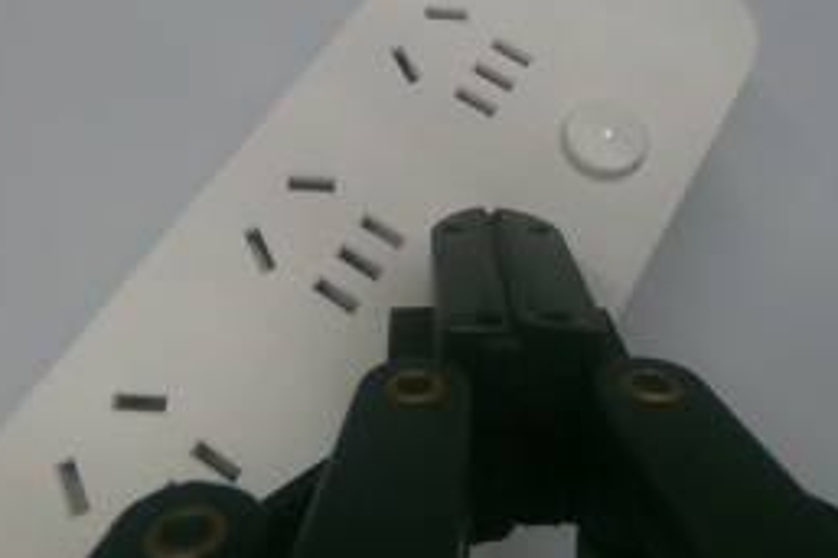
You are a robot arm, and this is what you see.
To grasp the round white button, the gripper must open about 14 millimetres.
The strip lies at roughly 109 millimetres from the camera.
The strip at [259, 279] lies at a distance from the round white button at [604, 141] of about 61 millimetres.
